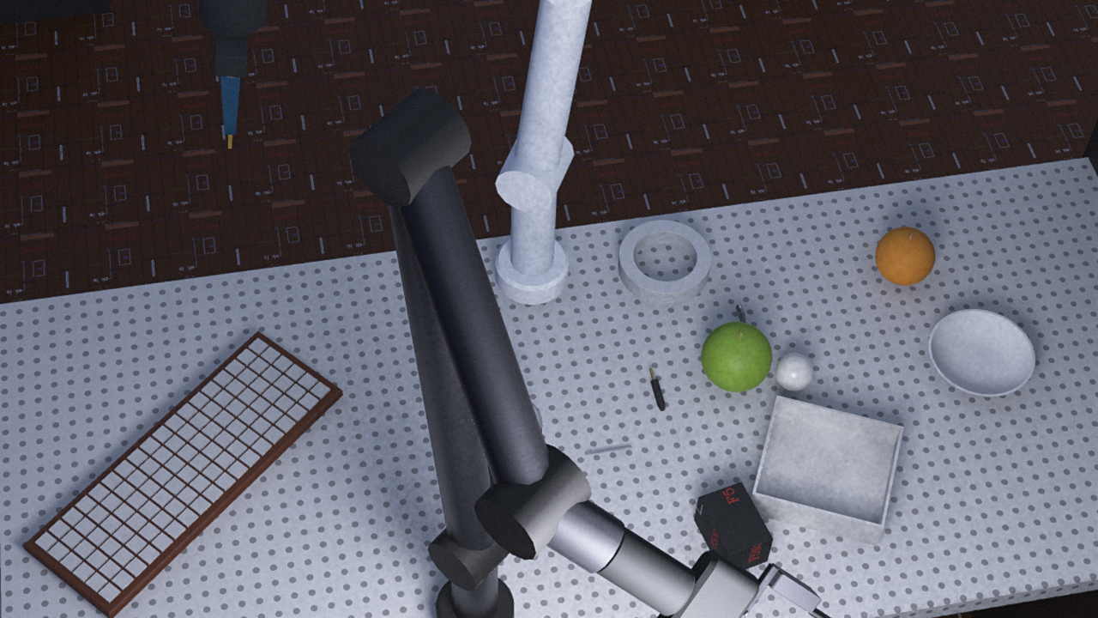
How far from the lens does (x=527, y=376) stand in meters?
2.051

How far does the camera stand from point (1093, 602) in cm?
244.5

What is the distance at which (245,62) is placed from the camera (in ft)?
6.351

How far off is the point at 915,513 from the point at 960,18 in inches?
79.48

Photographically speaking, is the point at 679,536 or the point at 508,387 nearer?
the point at 508,387

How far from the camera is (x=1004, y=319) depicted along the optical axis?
6.838ft

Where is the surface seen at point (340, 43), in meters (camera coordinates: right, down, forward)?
(-0.423, -0.540, 3.651)

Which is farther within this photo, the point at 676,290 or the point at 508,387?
the point at 676,290

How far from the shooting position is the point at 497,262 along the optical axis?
2.105 meters

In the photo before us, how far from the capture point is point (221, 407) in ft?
6.557

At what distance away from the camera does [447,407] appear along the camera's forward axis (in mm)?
1529

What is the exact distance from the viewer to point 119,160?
3452 millimetres

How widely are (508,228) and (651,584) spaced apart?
6.687ft

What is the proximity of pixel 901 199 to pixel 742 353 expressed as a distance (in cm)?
36.9

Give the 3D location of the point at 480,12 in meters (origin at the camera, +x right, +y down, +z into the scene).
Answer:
(-0.141, -0.614, 3.713)

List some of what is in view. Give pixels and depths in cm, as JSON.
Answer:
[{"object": "ball", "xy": [794, 372], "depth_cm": 201.7}, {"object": "keyboard", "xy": [182, 474], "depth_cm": 194.3}]

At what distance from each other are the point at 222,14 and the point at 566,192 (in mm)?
1570

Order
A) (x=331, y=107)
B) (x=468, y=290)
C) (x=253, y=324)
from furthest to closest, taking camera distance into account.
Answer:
(x=331, y=107) > (x=253, y=324) > (x=468, y=290)
